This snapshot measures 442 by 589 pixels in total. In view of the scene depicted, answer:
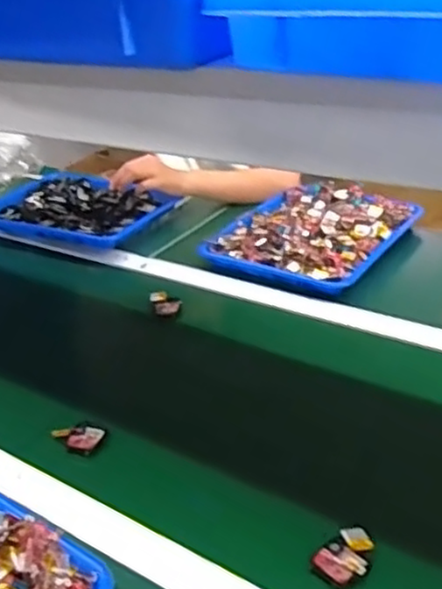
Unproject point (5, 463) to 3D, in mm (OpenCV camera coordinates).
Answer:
(-273, 212, 858)

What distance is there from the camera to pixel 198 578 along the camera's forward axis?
0.875 m

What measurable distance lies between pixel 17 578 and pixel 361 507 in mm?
896

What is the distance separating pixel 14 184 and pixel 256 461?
71.5 centimetres

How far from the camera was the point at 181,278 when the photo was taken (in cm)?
105.0

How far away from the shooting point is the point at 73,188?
1.186 m

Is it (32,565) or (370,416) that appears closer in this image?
(32,565)

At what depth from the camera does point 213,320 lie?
140.2 cm

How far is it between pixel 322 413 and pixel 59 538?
82.9 centimetres

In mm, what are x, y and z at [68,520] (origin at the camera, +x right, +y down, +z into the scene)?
(-198, 288, 888)

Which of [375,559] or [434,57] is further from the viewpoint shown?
[375,559]

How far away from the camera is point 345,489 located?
52.64 inches

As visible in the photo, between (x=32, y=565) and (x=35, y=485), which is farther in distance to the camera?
(x=35, y=485)

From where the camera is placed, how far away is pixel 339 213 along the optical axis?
108.2cm

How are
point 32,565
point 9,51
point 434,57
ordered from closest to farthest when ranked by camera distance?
point 434,57 → point 9,51 → point 32,565

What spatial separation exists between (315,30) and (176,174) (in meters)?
0.839

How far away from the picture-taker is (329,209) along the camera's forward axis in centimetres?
109.7

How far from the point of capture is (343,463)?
4.384ft

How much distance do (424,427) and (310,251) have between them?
19.17 inches

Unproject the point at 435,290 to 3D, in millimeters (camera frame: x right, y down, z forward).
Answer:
(299, -9, 1015)

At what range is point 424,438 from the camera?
4.264ft

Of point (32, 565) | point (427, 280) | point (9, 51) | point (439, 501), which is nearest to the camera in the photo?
point (9, 51)

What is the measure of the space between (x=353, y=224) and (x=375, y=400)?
0.411 meters
